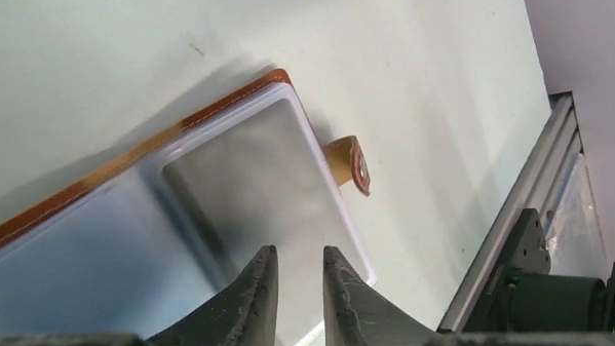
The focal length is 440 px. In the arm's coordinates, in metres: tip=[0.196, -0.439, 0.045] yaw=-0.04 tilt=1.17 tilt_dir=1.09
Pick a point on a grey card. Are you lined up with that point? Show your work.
Grey card: at (246, 181)
Where the gripper would land if lowered straight down: (240, 255)
Offset right in the image ≈ -0.011 m
Offset up in the image ≈ 0.026 m
Image right, in the arm's axes = (cos(yaw), sin(yaw)) = (cos(-0.04), sin(-0.04)) = (0.999, -0.040)
Image up, in the arm's axes = (-sin(yaw), cos(yaw)) = (0.040, 0.999)
Move = offset right · image right + offset up · image up = -0.011 · (0.999, -0.040) + 0.026 · (0.040, 0.999) = (-0.010, 0.026) m
Goal = tip + move = (0.196, -0.439) + (-0.010, 0.026) = (0.186, -0.413) m
Length of the move = √((-0.010)² + 0.026²) = 0.028 m
Lined up (within 0.02 m)? 0.028 ≥ 0.02, so no
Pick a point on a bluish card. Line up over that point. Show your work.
Bluish card: at (72, 273)
Where the gripper would land if lowered straight down: (240, 255)
Offset right in the image ≈ -0.064 m
Offset up in the image ≈ -0.005 m
Image right, in the arm's axes = (cos(yaw), sin(yaw)) = (cos(-0.04), sin(-0.04)) = (0.999, -0.040)
Image up, in the arm's axes = (-sin(yaw), cos(yaw)) = (0.040, 0.999)
Move = offset right · image right + offset up · image up = -0.064 · (0.999, -0.040) + (-0.005) · (0.040, 0.999) = (-0.064, -0.002) m
Goal = tip + move = (0.196, -0.439) + (-0.064, -0.002) = (0.132, -0.441) m
Length of the move = √((-0.064)² + (-0.002)²) = 0.064 m
Lined up before moving (within 0.02 m)? 0.064 ≥ 0.02, so no
